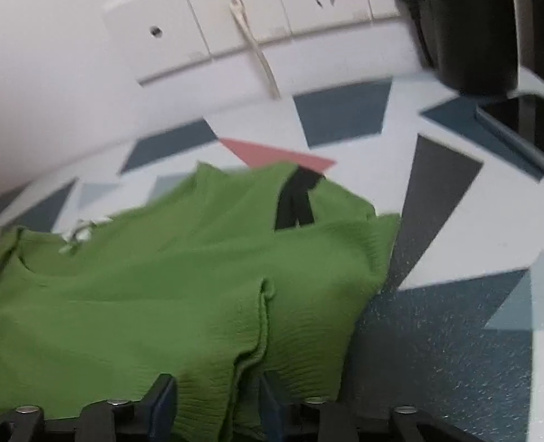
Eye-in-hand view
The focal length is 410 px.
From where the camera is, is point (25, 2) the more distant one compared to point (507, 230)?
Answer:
yep
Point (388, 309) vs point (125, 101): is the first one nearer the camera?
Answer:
yep
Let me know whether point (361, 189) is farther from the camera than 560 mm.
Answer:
nope
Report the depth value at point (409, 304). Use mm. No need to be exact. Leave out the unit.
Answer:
198
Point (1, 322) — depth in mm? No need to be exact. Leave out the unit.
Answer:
214
